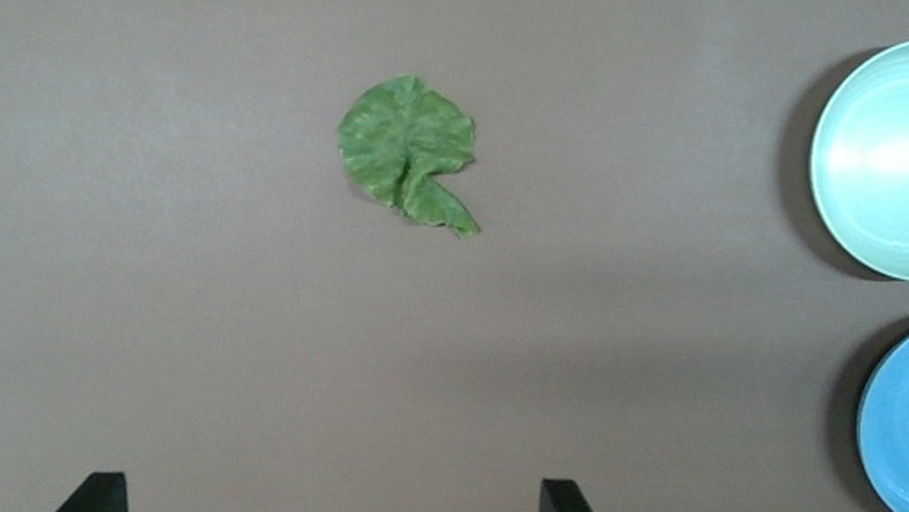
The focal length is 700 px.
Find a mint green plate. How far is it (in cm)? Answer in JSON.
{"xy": [881, 155], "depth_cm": 58.2}
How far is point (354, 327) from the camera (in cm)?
60.6
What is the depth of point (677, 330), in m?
0.603
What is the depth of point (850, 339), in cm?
60.2
